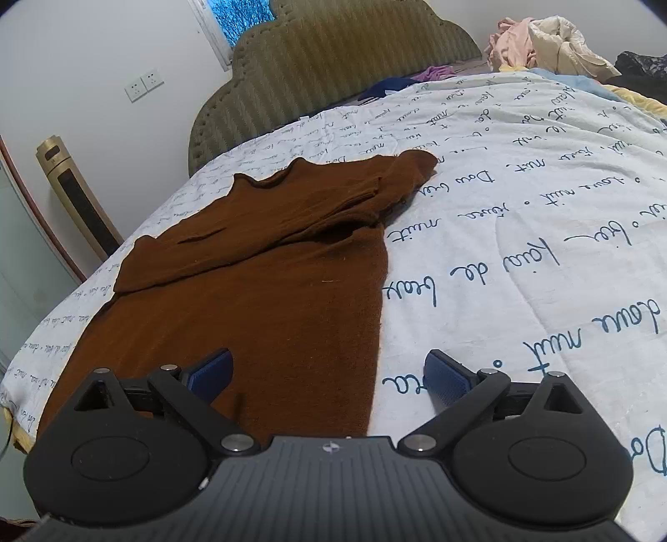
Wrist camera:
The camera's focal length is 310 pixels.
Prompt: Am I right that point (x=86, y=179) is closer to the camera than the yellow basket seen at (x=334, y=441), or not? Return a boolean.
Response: This photo doesn't show any yellow basket.

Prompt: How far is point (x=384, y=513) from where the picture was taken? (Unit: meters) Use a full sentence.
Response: Point (x=384, y=513) lies at roughly 0.039 m from the camera.

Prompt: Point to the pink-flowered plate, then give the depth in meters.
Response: There isn't a pink-flowered plate in this view.

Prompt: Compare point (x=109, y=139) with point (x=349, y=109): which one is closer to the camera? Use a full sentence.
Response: Looking at point (x=109, y=139) and point (x=349, y=109), the camera sits closer to point (x=349, y=109).

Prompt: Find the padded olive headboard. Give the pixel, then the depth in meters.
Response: (x=334, y=75), 1.326 m

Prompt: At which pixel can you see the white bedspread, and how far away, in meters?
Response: (x=521, y=234), 0.185 m

